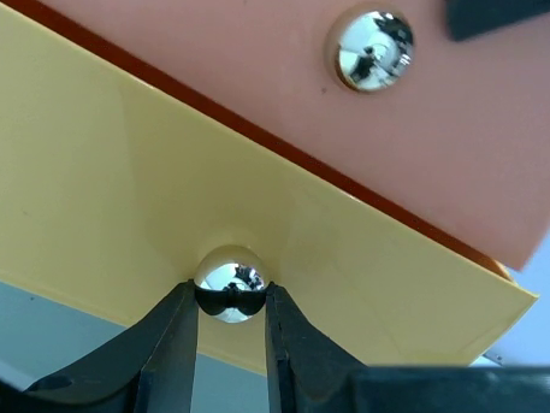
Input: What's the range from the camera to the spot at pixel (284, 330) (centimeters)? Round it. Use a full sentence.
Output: The distance from the camera to the spot at pixel (284, 330) comes out to 10 cm.
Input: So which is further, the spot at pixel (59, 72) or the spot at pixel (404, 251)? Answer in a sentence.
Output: Ranking the spot at pixel (59, 72) and the spot at pixel (404, 251) by depth, the farther comes out as the spot at pixel (404, 251).
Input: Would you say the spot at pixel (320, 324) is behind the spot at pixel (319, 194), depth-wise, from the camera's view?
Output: yes
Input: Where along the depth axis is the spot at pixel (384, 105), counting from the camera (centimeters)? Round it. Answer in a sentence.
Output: Measured from the camera, the spot at pixel (384, 105) is 13 cm away.
